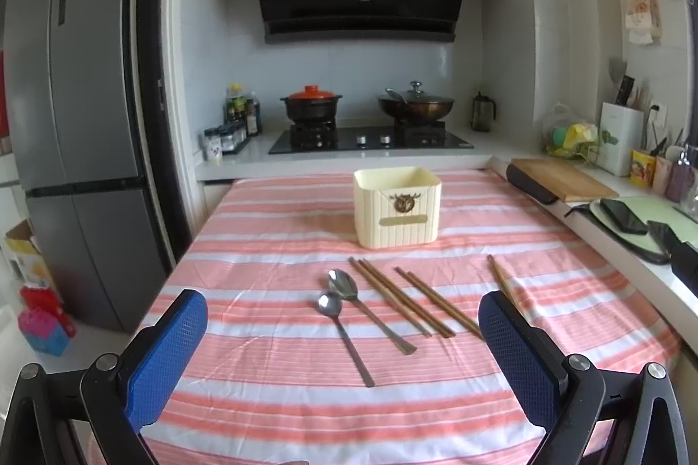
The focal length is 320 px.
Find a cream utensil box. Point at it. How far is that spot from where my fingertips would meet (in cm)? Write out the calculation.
Where the fingertips would meet: at (341, 285), depth ≈ 13.1 cm
Cream utensil box: at (398, 200), depth ≈ 59.1 cm
Ahead = object depth − fingertip depth = 59.1 − 13.1 = 46.0 cm
Right of the fingertips ≈ 10.4 cm
Down from the fingertips ≈ -3.6 cm
Straight-line distance = √(ahead² + right² + down²) = √(46.0² + 10.4² + (-3.6)²) = 47.3 cm
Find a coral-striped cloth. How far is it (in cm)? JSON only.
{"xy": [271, 389], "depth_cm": 33.0}
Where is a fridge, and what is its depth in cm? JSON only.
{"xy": [94, 229], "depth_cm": 102.6}
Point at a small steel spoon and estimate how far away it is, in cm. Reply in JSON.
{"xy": [328, 304], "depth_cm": 46.9}
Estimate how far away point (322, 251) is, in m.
0.62
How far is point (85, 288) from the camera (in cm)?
114.1
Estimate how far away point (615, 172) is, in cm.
84.1
